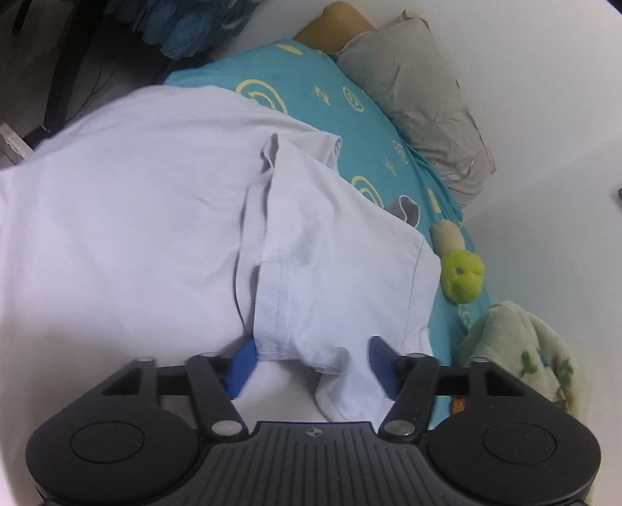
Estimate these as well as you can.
1. Give me the depth of the green plush toy at x=461, y=276.
(A) 75.5 cm
(B) 52.0 cm
B
2. Checking: how far is the spot at pixel x=517, y=369 from the shirt at x=344, y=259?
(A) 35.0 cm
(B) 72.5 cm
A
3. From the camera, how far is the shirt at x=344, y=259?
(A) 16.1 cm
(B) 34.3 cm
(C) 23.5 cm
(D) 11.1 cm
C
4. Who is nearer to the camera, the spot at pixel x=517, y=369 or the spot at pixel x=118, y=140?
(A) the spot at pixel x=118, y=140
(B) the spot at pixel x=517, y=369
A
5. I'm trying to tell which is farther from the camera, the spot at pixel x=209, y=415 or the spot at pixel x=431, y=191.
(A) the spot at pixel x=431, y=191
(B) the spot at pixel x=209, y=415
A
